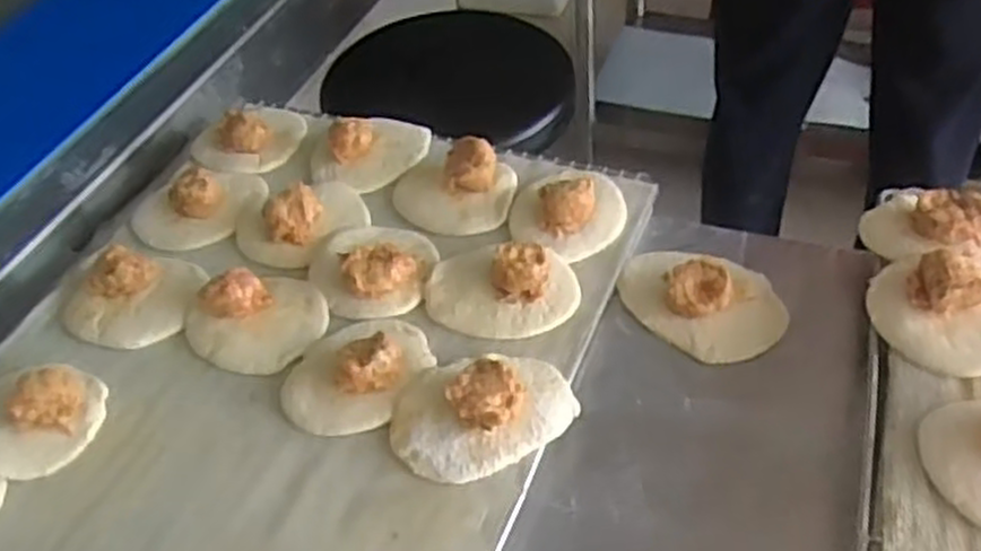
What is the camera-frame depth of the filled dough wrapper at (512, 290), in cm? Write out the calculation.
Edge pixels: (424, 290), (581, 290)
Physical size across the line of sight ≈ 10.8 cm
Size in pixels = 581 − 424 = 157 px
Focal length ≈ 880 px
Distance = focal length × physical size / size in pixels = 880 × 10.8 / 157 = 60.5 cm
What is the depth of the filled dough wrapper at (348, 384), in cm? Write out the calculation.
Edge pixels: (294, 366), (435, 365)
Physical size across the line of sight ≈ 9.1 cm
Size in pixels = √((435 − 294)² + (366 − 365)²) = 141 px
Distance = focal length × physical size / size in pixels = 880 × 9.1 / 141 = 56.8 cm
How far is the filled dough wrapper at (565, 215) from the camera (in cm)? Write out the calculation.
Edge pixels: (508, 216), (627, 216)
Physical size across the line of sight ≈ 8.9 cm
Size in pixels = 627 − 508 = 119 px
Distance = focal length × physical size / size in pixels = 880 × 8.9 / 119 = 65.8 cm
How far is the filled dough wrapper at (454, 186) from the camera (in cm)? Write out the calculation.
Edge pixels: (393, 189), (517, 189)
Physical size across the line of sight ≈ 9.5 cm
Size in pixels = 517 − 393 = 124 px
Distance = focal length × physical size / size in pixels = 880 × 9.5 / 124 = 67.4 cm
